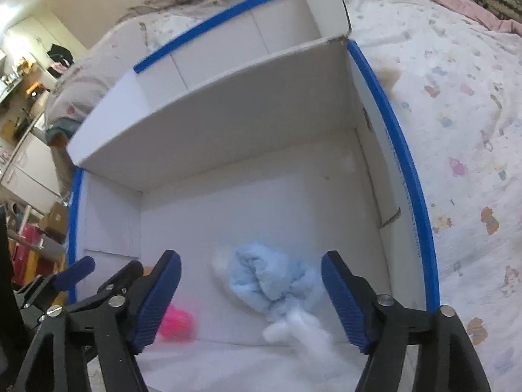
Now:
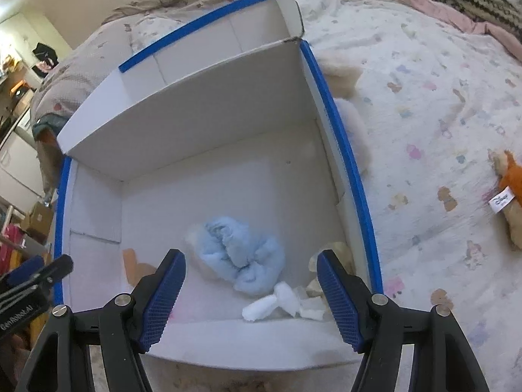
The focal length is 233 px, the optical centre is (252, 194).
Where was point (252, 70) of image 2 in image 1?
[289, 74]
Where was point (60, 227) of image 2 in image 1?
[74, 246]
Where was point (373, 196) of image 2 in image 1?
hidden
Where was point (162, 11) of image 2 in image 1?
[177, 9]
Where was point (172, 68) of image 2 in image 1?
[191, 68]
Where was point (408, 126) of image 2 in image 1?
[449, 137]
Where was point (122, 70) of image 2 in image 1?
[137, 71]
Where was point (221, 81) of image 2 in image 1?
[252, 86]
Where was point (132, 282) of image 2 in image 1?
hidden
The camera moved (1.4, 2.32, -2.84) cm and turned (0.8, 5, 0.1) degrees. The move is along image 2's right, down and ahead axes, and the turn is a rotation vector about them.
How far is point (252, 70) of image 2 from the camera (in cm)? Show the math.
In image 1: (289, 74)
Lens distortion: too large to triangulate
Depth ≈ 19.3 cm
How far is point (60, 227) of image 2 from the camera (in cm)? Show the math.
In image 1: (74, 246)
Lens distortion: too large to triangulate
Depth ≈ 22.6 cm
